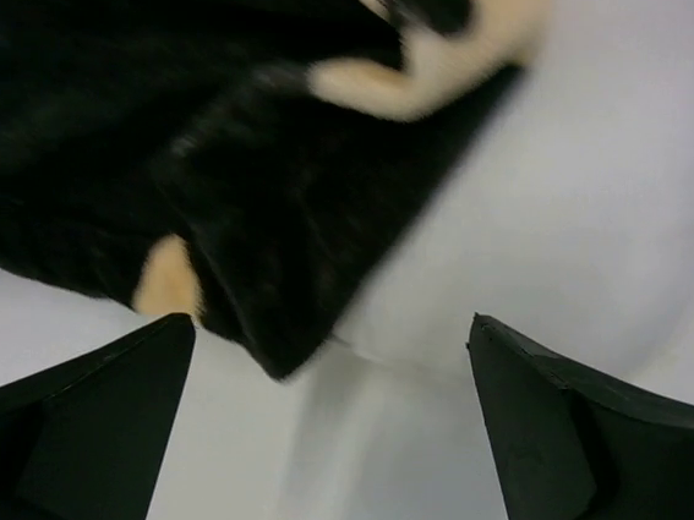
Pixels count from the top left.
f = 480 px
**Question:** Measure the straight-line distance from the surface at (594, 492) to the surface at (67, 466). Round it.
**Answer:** Around 9 cm

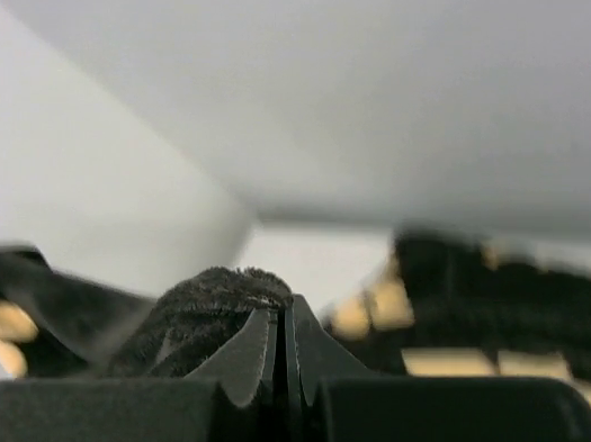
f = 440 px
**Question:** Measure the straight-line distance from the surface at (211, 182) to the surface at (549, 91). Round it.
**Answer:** Around 77 cm

